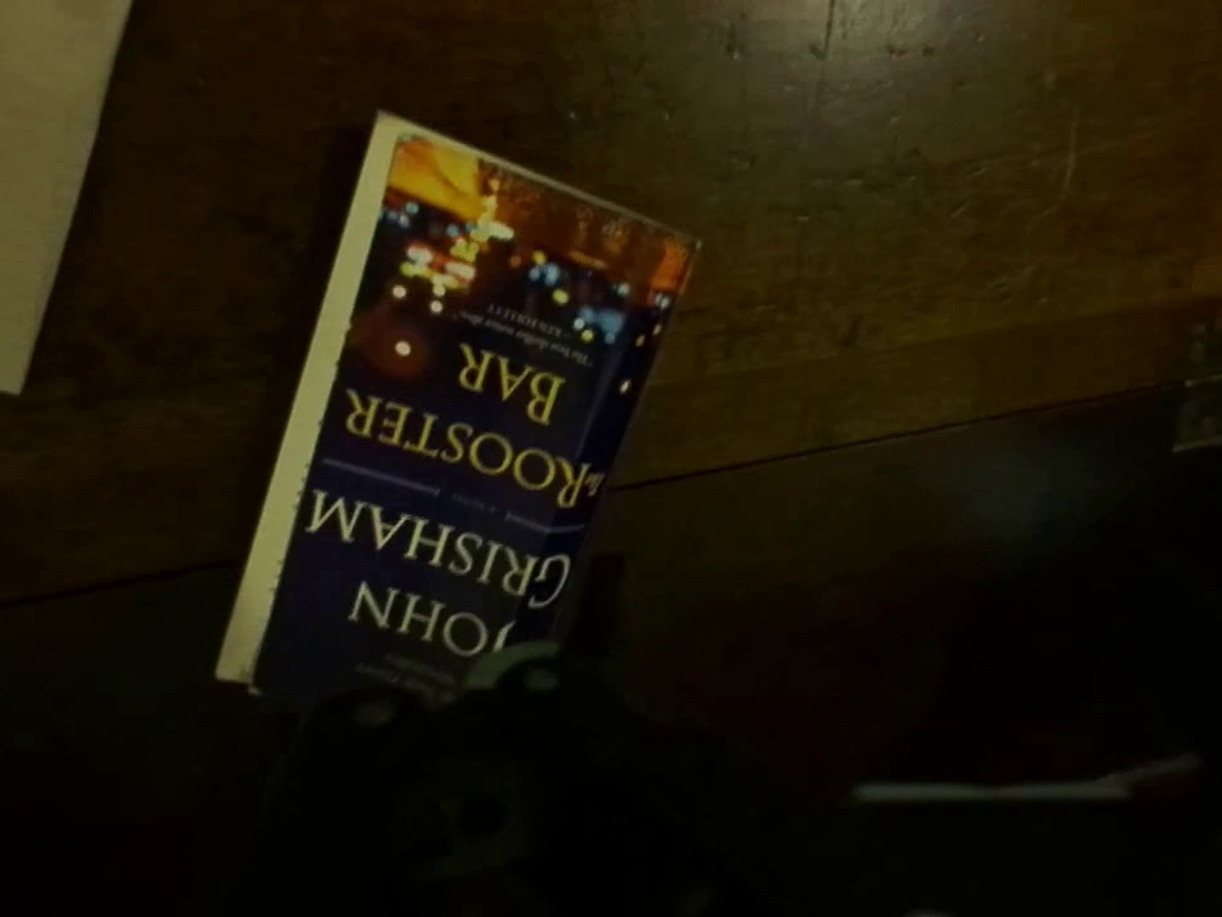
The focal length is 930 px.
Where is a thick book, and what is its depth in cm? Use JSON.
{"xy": [505, 284], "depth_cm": 29.1}
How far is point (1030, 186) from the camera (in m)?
0.364
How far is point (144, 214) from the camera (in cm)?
28.3
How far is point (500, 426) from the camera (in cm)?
30.4
